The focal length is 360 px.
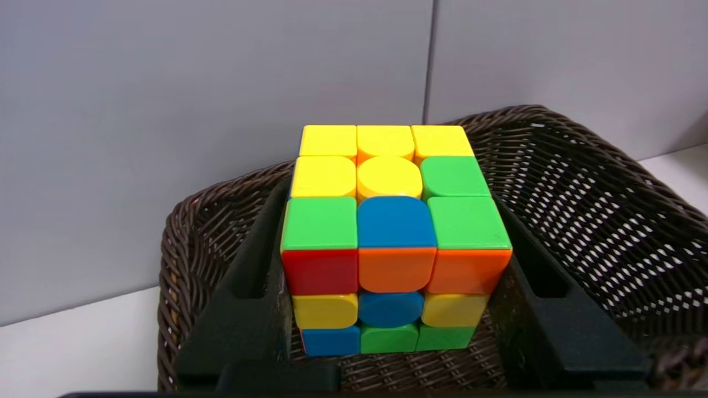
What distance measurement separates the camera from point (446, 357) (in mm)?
242

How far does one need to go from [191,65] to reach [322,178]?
0.138 metres

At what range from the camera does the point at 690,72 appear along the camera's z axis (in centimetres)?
31.2

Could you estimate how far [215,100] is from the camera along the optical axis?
21.4 centimetres

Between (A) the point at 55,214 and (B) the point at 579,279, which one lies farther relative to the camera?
(B) the point at 579,279

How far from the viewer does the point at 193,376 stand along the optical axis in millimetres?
66

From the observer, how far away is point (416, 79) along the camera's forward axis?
0.787 ft

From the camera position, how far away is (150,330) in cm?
28.8

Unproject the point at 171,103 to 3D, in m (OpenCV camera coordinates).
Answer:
(-0.107, -0.058, 0.208)

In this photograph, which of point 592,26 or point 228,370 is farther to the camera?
point 592,26

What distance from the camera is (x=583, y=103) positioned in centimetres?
30.2

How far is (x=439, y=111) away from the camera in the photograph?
266 millimetres

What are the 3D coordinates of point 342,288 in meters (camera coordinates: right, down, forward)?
(-0.003, 0.024, 0.100)

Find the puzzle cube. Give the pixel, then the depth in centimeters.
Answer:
(394, 237), 9.1 centimeters

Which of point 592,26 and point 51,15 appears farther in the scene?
point 592,26

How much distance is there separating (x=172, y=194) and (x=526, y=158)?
0.902 feet

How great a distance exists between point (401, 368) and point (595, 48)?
10.67 inches
